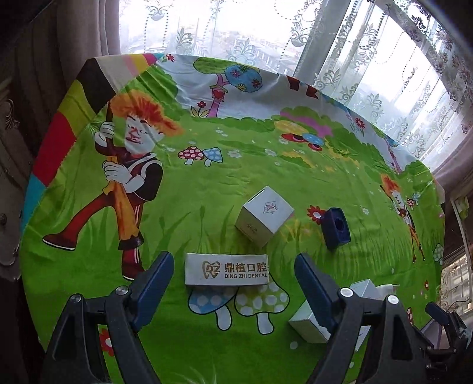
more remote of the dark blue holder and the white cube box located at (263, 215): dark blue holder
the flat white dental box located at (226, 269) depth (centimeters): 16
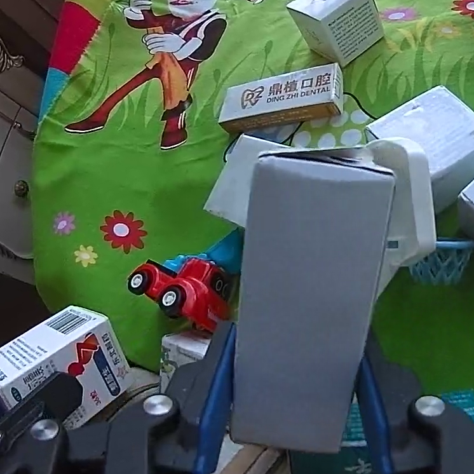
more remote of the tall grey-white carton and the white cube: white cube
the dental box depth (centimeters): 22
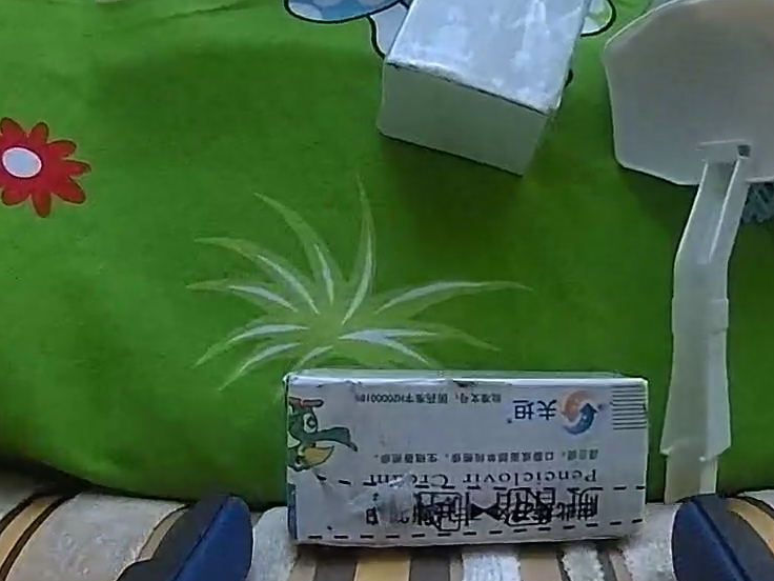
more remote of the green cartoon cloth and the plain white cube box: green cartoon cloth
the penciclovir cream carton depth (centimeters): 12
